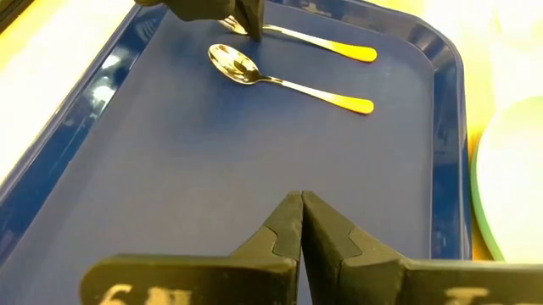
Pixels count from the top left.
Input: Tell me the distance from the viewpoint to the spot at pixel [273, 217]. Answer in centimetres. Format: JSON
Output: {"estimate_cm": 8.0}
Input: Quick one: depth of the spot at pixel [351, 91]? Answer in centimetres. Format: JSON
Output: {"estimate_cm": 28.2}
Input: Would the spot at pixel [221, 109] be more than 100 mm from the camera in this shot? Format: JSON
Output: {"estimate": true}
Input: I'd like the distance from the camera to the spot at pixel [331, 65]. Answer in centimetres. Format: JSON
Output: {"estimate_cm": 29.3}
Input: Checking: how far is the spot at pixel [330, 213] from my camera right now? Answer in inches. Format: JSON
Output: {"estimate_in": 3.3}
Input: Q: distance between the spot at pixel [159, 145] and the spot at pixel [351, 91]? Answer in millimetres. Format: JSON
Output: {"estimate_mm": 193}
